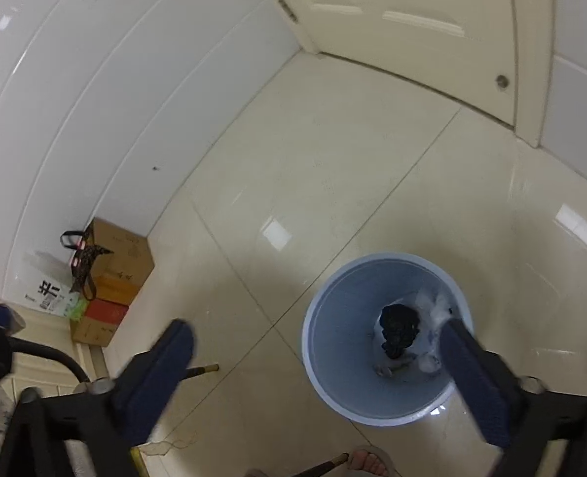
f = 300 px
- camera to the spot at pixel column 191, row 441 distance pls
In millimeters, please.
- 797 mm
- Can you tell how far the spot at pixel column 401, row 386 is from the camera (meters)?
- 0.502 m
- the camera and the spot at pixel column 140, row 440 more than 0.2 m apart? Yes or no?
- No
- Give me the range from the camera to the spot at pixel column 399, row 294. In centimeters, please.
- 54.1 cm
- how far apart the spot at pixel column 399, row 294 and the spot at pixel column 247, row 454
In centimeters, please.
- 62.5 cm
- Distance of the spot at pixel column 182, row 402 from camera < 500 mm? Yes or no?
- No
